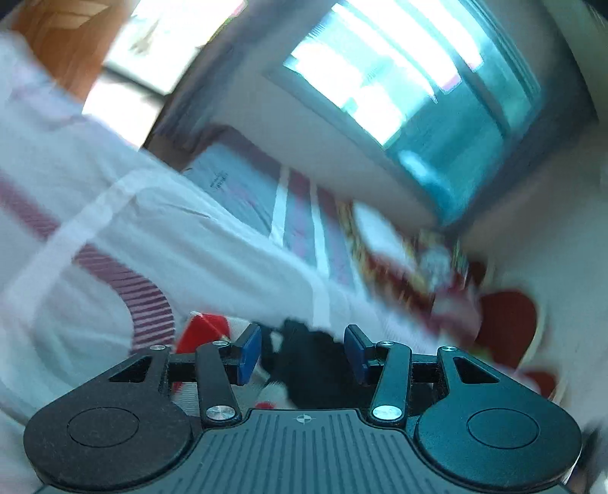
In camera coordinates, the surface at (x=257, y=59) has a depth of 49 in.
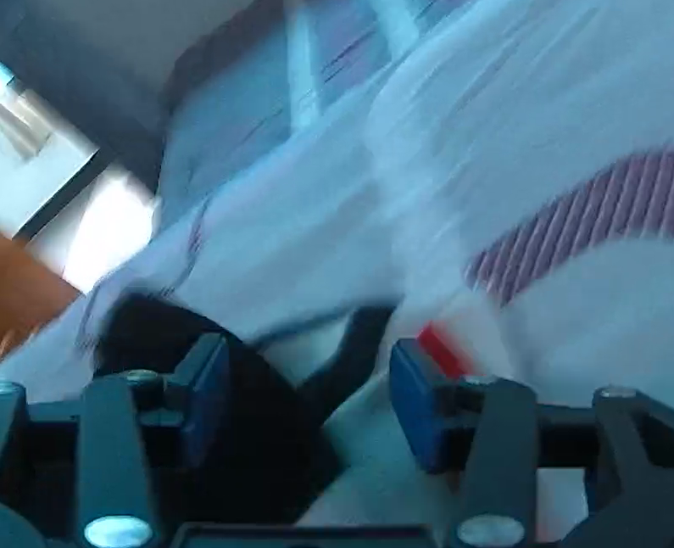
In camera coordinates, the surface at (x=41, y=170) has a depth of 129 in.
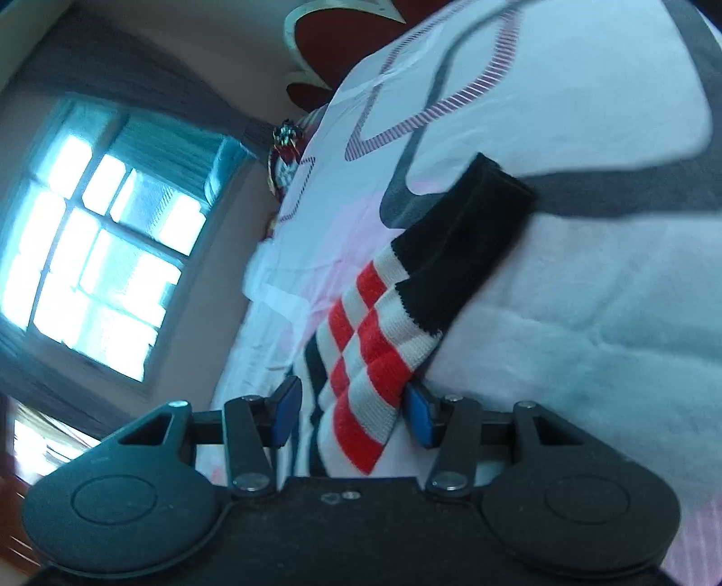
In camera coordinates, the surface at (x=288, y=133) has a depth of 52 in.
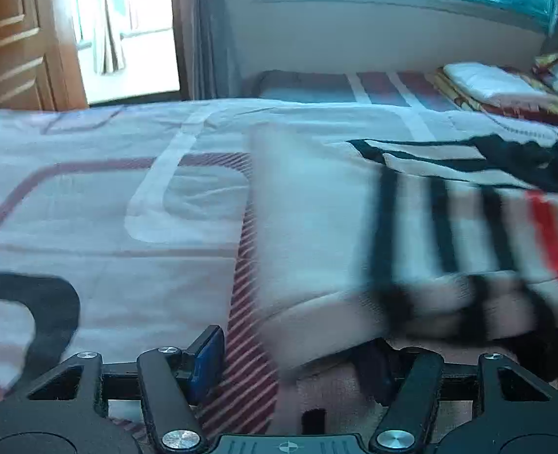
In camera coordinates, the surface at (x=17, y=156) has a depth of 13 in.
